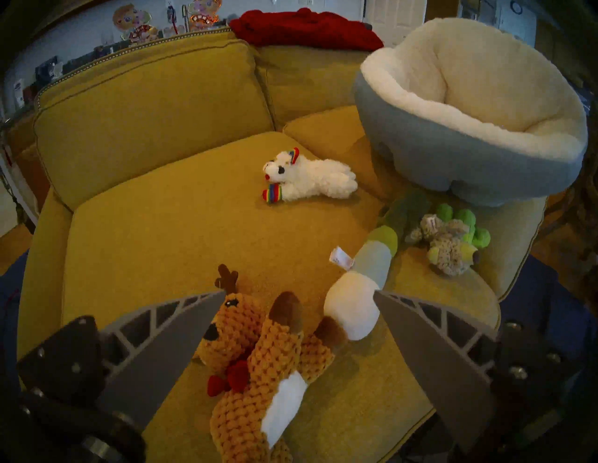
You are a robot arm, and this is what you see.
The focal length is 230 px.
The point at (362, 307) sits 21 cm from the camera.
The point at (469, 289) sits 29 cm from the camera.
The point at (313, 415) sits 19 cm from the camera.
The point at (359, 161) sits 52 cm from the camera.
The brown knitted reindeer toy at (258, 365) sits 15 cm from the camera.
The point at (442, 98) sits 50 cm from the camera.
